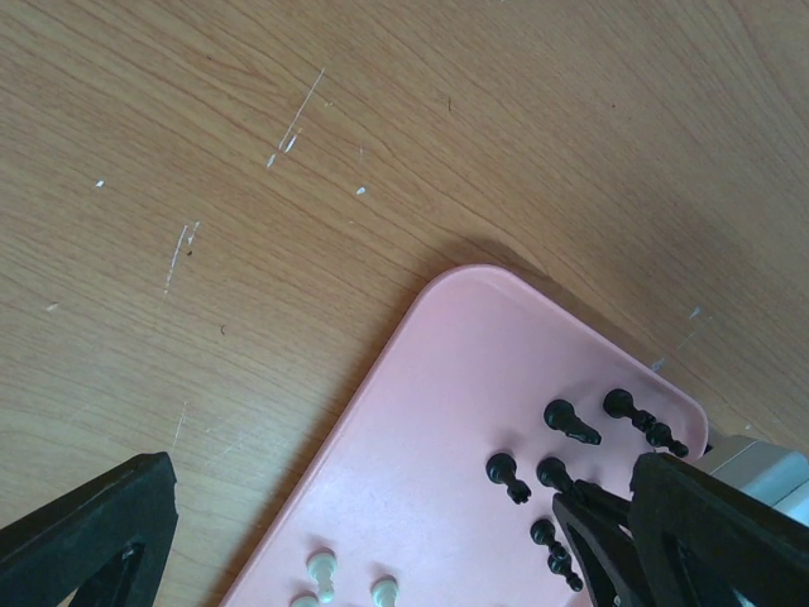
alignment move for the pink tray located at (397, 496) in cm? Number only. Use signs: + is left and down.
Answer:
[0.3, 13.5]
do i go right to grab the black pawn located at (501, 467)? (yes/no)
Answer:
yes
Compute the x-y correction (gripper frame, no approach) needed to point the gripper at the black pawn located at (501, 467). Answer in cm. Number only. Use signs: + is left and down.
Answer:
[-5.5, 12.5]
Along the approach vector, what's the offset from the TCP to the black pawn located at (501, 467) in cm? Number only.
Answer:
13.9
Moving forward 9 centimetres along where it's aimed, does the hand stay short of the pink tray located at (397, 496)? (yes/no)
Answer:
yes
